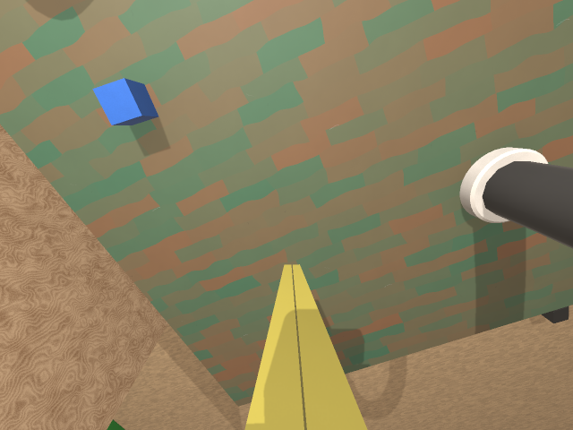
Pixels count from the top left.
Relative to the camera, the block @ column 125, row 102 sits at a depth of 0.216 m.
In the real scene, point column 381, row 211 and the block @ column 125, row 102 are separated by 0.305 m, point to point.
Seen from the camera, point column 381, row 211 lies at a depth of 0.296 m.
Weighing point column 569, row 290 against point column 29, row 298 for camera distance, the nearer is point column 569, row 290.
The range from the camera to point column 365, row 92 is 0.246 m.
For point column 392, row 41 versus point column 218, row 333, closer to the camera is point column 392, row 41.
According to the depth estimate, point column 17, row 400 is 0.423 m from the camera.
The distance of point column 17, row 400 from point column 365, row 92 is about 0.774 m.
